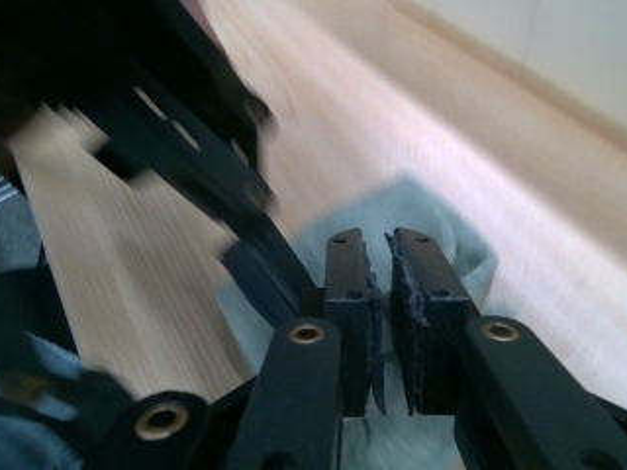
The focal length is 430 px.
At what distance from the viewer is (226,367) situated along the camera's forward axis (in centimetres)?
15.2

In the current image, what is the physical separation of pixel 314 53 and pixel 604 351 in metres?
0.190

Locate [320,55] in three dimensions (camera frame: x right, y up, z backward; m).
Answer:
(0.004, 0.095, -0.226)

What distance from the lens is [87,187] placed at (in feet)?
0.695

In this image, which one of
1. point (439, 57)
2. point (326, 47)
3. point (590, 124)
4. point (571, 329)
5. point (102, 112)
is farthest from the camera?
point (326, 47)

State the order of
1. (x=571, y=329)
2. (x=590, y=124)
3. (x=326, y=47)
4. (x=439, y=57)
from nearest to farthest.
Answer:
(x=571, y=329), (x=590, y=124), (x=439, y=57), (x=326, y=47)

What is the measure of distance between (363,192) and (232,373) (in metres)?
0.086

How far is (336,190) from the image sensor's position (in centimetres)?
18.0

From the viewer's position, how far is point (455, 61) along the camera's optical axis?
20.3cm

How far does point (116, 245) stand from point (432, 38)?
0.599 feet

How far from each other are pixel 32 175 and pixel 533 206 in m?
0.237

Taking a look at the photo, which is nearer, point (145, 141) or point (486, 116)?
point (145, 141)

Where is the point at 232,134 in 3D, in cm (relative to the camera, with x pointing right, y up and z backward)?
(-2.3, 2.9, -12.4)

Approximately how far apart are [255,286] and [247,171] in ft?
0.103

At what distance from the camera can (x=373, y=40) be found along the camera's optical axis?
0.734ft

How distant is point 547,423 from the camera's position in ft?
0.149

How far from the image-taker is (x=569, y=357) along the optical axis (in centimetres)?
12.9

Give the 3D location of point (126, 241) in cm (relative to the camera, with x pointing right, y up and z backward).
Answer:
(-8.1, -0.3, -19.0)

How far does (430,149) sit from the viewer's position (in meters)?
0.180

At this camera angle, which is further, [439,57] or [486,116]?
[439,57]

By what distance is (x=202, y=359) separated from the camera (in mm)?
155

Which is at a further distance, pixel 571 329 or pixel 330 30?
pixel 330 30

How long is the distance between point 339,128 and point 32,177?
15.8cm
